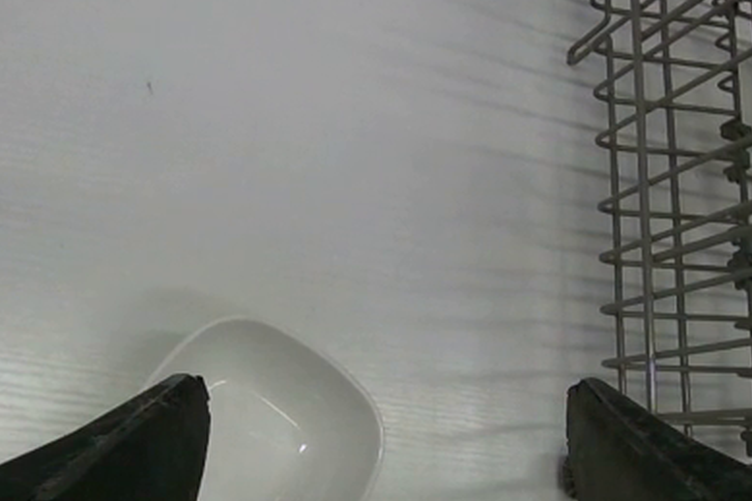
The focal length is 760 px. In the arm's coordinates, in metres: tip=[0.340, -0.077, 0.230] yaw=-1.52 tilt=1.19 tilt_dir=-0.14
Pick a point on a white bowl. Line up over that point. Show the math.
White bowl: at (294, 449)
Going straight down, the gripper lands at: (209, 455)
Offset right in the picture: about 0.038 m
Offset up in the picture: about 0.003 m
Picture right, in the arm's axes = (cos(yaw), sin(yaw)) = (cos(-1.52), sin(-1.52)) = (0.051, -0.999)
Picture up, in the arm's axes = (-sin(yaw), cos(yaw)) = (0.999, 0.051)
Move = offset right * picture right + offset up * picture up = 0.038 * (0.051, -0.999) + 0.003 * (0.999, 0.051) = (0.005, -0.038) m
Goal = tip + move = (0.340, -0.077) + (0.005, -0.038) = (0.345, -0.115) m
Length of the move = sqrt(0.005^2 + (-0.038)^2) = 0.038 m
Lined up before the move (within 0.02 m)? 0.038 >= 0.02, so no
